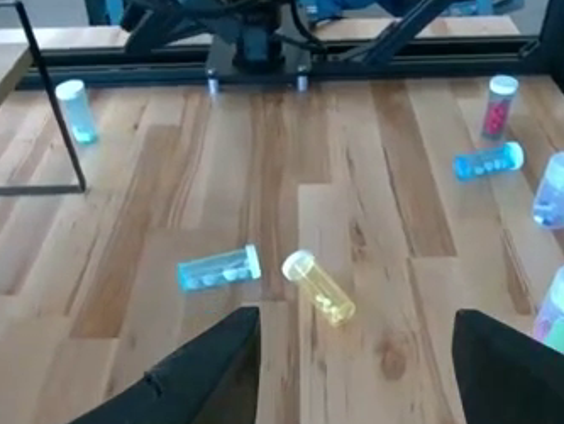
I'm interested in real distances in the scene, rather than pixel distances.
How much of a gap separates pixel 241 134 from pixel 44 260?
23.8cm

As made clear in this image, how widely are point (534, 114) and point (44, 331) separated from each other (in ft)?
1.764

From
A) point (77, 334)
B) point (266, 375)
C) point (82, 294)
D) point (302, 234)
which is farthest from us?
point (302, 234)

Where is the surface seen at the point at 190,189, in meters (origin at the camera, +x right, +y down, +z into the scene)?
(-0.087, -0.021, 0.535)

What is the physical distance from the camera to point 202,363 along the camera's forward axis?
0.079 m

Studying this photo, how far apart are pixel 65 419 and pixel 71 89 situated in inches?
13.46

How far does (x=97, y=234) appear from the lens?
0.493 metres

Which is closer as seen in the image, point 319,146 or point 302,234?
point 302,234

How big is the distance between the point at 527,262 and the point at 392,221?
119 millimetres

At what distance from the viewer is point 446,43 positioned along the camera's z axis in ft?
2.311

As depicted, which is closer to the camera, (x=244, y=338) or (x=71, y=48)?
(x=244, y=338)

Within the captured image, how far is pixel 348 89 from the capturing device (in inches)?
26.24

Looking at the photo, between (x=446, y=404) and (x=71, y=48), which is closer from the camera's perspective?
(x=446, y=404)

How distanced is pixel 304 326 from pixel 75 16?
2.965m

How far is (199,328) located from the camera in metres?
0.409

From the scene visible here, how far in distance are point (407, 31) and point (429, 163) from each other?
19.0 centimetres

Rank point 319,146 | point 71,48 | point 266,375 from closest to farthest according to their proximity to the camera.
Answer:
point 266,375 → point 319,146 → point 71,48

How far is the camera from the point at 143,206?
1.708 feet

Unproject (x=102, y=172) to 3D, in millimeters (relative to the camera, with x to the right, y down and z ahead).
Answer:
(-179, -39, 564)

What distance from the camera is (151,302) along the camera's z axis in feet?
1.414

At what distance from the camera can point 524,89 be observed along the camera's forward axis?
2.123 ft

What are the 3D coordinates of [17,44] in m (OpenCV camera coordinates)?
(-0.205, -0.129, 0.445)

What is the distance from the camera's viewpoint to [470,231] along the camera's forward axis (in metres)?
0.469
